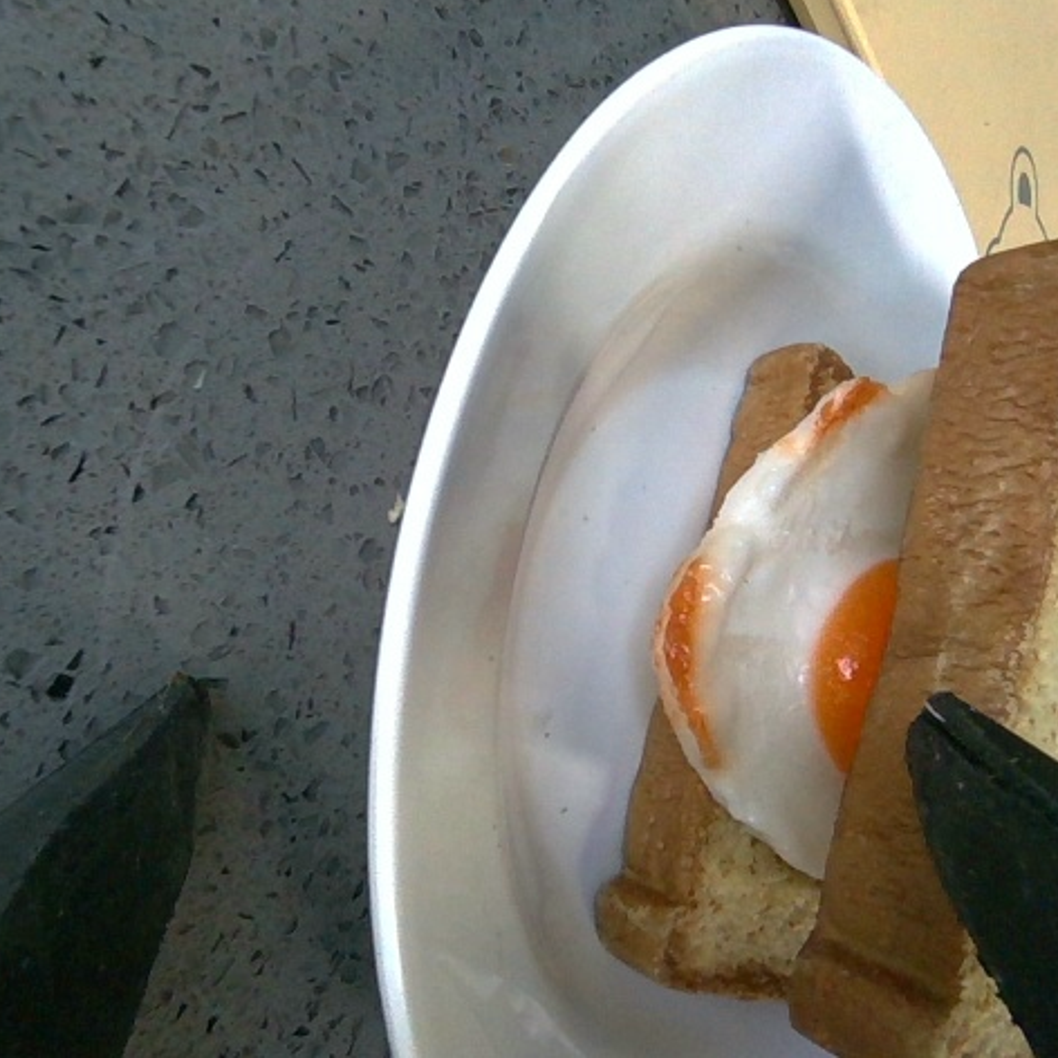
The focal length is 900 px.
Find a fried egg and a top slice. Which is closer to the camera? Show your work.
Fried egg: pixel (767, 657), depth ≈ 13.9 cm
Top slice: pixel (1038, 565), depth ≈ 11.5 cm
Depths: 11.5 < 13.9
Answer: top slice
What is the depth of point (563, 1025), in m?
0.124
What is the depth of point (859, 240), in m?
0.162
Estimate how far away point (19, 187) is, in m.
0.087
